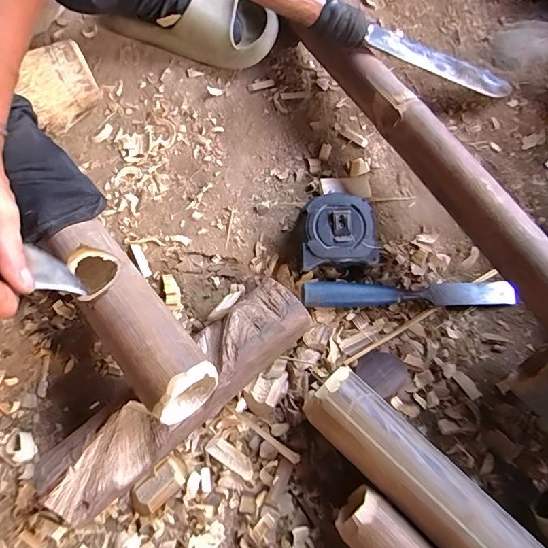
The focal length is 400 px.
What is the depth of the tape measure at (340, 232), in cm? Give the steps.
Opposite edges: (339, 193), (339, 265)
Physical size: about 7.8 cm
Size in pixels = 265 - 193 = 72 px
Depth = focal length * physical size / size in pixels = 400 * 7.8 / 72 = 43.3 cm
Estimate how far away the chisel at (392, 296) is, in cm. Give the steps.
Opposite edges: (302, 294), (517, 294)
Physical size: about 22.9 cm
Size in pixels = 517 - 302 = 215 px
Depth = focal length * physical size / size in pixels = 400 * 22.9 / 215 = 42.6 cm
